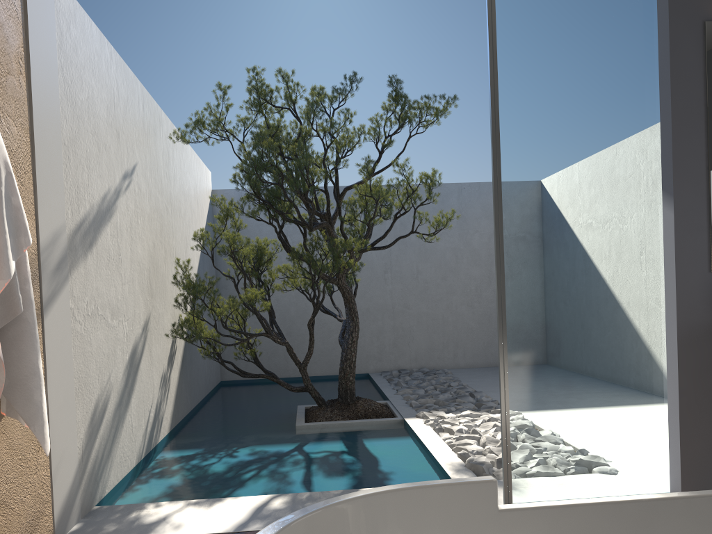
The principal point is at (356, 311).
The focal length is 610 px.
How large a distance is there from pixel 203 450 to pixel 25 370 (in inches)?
105

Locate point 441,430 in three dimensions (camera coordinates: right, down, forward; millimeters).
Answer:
(720, 999, 5156)

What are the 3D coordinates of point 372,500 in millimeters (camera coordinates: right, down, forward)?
(38, 437, 1424)

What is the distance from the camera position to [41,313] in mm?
3014

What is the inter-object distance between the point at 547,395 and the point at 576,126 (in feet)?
4.63

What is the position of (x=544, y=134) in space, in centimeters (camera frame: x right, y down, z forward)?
(97, -92, 319)

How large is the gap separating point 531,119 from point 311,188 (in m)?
2.09

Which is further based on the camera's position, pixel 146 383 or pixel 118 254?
pixel 146 383

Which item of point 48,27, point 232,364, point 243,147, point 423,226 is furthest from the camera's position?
point 423,226

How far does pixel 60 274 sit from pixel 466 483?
8.56ft

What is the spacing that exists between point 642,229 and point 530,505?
7.34ft

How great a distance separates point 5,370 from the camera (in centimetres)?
247

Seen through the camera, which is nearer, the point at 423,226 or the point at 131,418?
the point at 131,418

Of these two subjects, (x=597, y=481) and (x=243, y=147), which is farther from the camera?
(x=243, y=147)

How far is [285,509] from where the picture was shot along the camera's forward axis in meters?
3.41

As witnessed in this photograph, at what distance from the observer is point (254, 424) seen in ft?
19.6

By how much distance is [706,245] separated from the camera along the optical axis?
3151mm

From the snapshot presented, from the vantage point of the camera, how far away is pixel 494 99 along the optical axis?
3.15 meters

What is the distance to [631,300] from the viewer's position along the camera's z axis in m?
3.25

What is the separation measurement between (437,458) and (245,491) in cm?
135

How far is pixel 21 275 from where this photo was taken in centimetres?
253

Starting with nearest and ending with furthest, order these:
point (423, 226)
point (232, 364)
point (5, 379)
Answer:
point (5, 379)
point (232, 364)
point (423, 226)

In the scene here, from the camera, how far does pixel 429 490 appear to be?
1.47 metres
